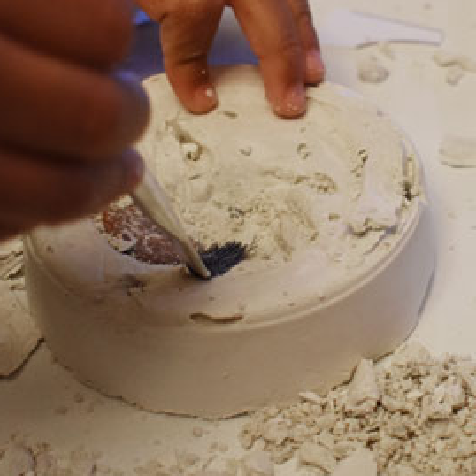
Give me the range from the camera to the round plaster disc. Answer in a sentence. The round plaster disc has a depth from the camera of 523 millimeters.
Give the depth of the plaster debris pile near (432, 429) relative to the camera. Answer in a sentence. Relative to the camera, the plaster debris pile near (432, 429) sits at a depth of 521 millimeters.
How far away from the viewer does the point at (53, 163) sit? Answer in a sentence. From where the picture was taken, the point at (53, 163) is about 406 millimeters away.
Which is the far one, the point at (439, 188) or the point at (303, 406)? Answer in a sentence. Comparing the point at (439, 188) with the point at (303, 406), the object at greater depth is the point at (439, 188).
